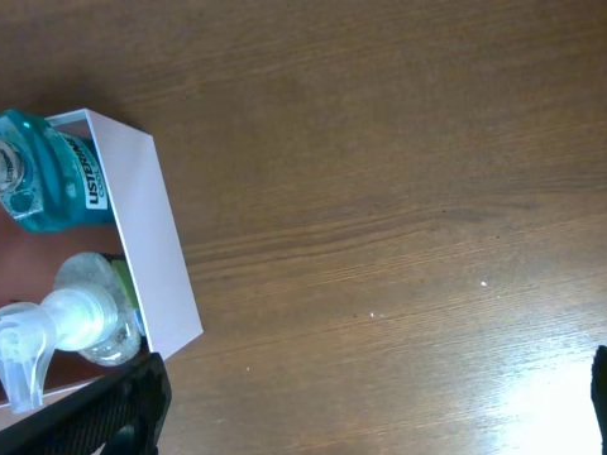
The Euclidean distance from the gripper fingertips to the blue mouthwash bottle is 261 millimetres.
